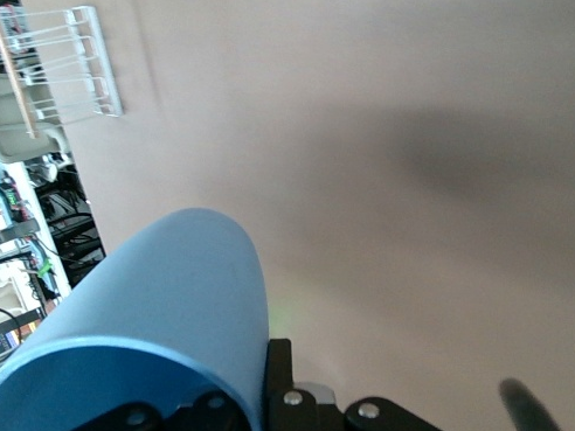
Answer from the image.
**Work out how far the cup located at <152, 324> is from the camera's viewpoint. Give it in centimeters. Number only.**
11.3

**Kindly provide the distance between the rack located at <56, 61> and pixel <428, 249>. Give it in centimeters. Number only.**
110.0

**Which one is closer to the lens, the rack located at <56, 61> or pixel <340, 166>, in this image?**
pixel <340, 166>

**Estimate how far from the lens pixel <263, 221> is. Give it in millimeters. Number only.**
722

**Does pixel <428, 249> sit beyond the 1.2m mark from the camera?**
No.

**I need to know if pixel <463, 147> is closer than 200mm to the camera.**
No.

